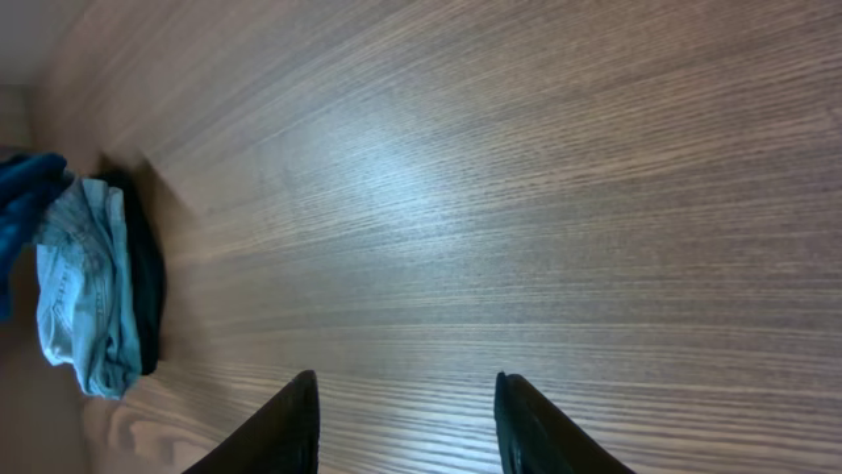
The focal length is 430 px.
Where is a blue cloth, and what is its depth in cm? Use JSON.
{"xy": [86, 311], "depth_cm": 50.5}
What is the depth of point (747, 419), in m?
0.22
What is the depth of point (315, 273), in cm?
38.5
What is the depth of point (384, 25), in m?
0.32
